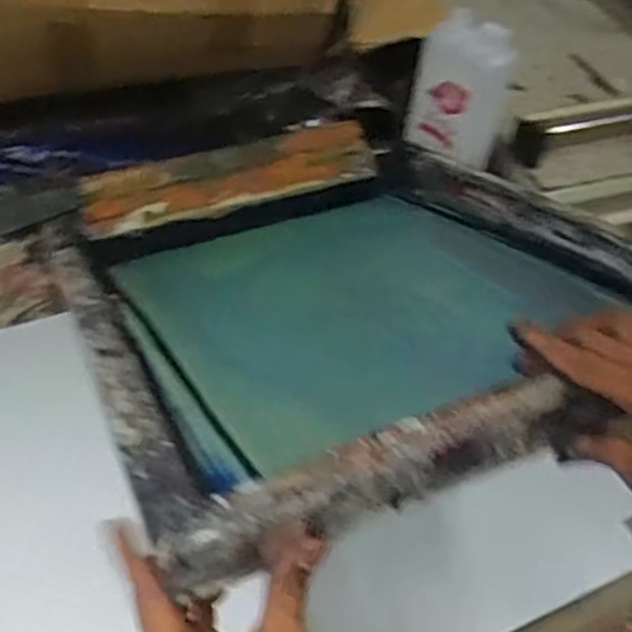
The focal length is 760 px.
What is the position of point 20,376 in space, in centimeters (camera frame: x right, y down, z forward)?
(-30.7, 6.2, 80.1)

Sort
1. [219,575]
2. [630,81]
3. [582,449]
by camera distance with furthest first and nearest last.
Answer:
1. [630,81]
2. [582,449]
3. [219,575]

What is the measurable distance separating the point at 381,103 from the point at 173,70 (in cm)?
34.6

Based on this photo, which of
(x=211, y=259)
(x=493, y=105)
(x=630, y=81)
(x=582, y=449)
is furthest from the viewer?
(x=630, y=81)

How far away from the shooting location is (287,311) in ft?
2.283

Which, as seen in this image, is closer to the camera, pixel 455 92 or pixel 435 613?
pixel 435 613

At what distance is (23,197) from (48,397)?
1.394 feet

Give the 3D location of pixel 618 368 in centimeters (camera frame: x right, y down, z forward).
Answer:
(17.3, 3.0, 43.6)

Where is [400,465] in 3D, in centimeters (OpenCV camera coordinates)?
(4.7, 8.3, 42.7)

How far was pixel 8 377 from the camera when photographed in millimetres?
797

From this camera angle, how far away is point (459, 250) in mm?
749

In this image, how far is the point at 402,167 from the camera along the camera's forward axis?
904 mm

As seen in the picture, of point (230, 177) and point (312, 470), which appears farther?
point (230, 177)

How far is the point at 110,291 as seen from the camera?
73.7 cm

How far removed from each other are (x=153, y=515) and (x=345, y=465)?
10.5 cm

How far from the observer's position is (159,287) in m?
0.725

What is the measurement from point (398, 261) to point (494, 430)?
0.331m

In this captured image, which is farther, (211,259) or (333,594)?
(211,259)

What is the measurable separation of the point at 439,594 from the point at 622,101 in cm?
74.0

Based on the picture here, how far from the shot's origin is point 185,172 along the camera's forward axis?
2.787ft

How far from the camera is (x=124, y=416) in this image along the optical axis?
488 mm

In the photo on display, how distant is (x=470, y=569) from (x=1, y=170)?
843 mm

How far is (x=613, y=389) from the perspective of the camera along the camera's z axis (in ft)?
1.436
